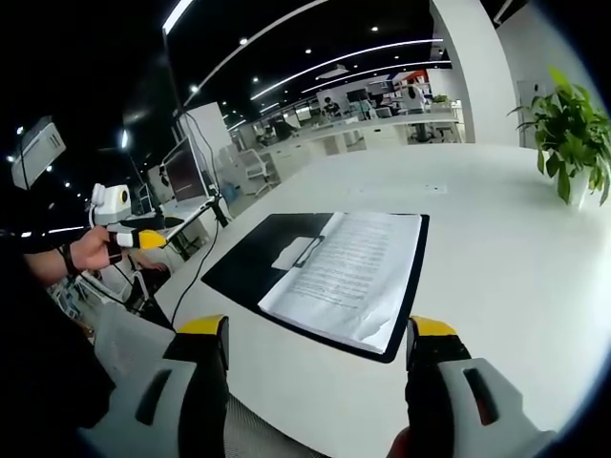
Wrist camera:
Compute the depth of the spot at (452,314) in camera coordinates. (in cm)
~19.9 cm.
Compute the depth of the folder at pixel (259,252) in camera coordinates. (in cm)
~49.0 cm.
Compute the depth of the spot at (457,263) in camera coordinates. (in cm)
~25.8 cm.
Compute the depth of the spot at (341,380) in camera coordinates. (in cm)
~18.6 cm.
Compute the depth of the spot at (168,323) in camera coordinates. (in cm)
~35.2 cm.
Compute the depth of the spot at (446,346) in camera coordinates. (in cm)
~9.1 cm.
